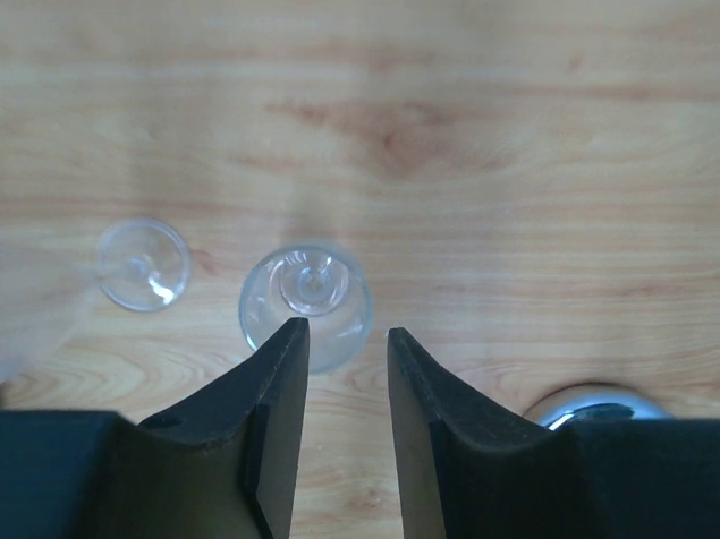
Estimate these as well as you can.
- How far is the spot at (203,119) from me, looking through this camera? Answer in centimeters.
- 34.0 cm
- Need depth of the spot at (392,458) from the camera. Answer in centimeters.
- 37.9 cm
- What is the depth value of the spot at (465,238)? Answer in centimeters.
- 36.1 cm
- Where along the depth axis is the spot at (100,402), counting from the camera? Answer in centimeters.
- 36.0 cm
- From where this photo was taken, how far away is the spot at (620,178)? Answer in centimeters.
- 36.2 cm
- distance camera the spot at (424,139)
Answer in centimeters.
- 35.1 cm
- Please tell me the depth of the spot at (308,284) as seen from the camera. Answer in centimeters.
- 35.9 cm
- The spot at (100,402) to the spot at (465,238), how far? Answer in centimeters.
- 29.9 cm
